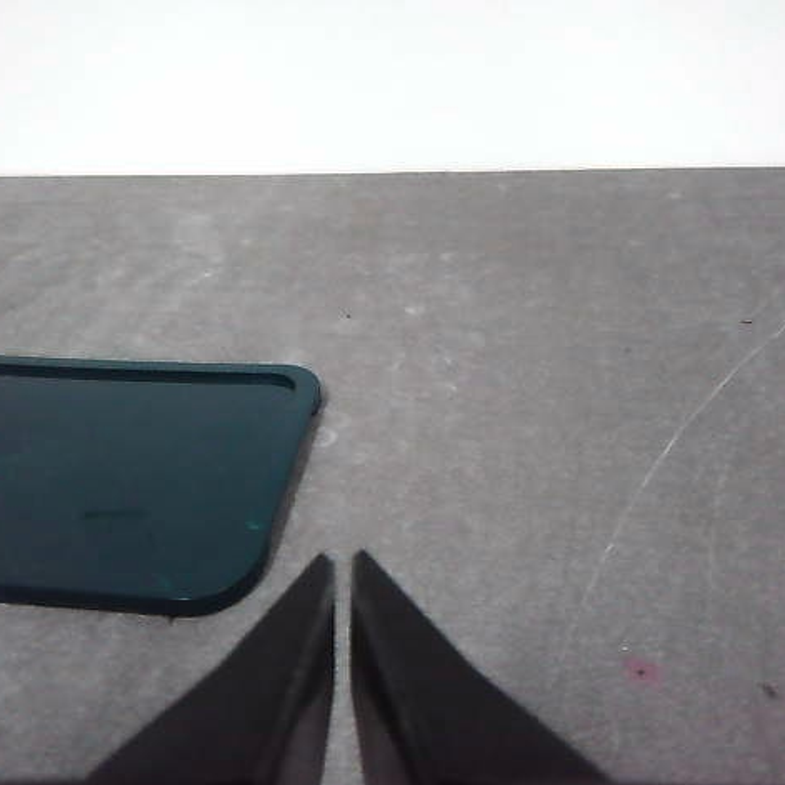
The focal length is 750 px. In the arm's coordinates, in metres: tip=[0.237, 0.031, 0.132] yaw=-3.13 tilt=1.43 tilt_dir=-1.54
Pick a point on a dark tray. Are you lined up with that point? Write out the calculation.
Dark tray: pixel (52, 482)
Where the gripper would land, going straight down: below the picture
Gap right in the picture ≈ -0.140 m
Gap up in the picture ≈ 0.180 m
Picture right, in the arm's axes = (cos(yaw), sin(yaw)) = (cos(-3.13), sin(-3.13)) = (-1.000, -0.012)
Picture up, in the arm's axes = (-sin(yaw), cos(yaw)) = (0.012, -1.000)
Move = gap right × picture right + gap up × picture up = -0.140 × (-1.000, -0.012) + 0.180 × (0.012, -1.000) = (0.142, -0.178) m
Goal = tip + move = (0.237, 0.031) + (0.142, -0.178) = (0.379, -0.147) m
Length of the move = √(0.142² + (-0.178)²) = 0.228 m
Lined up (within 0.02 m)? 0.228 ≥ 0.02, so no
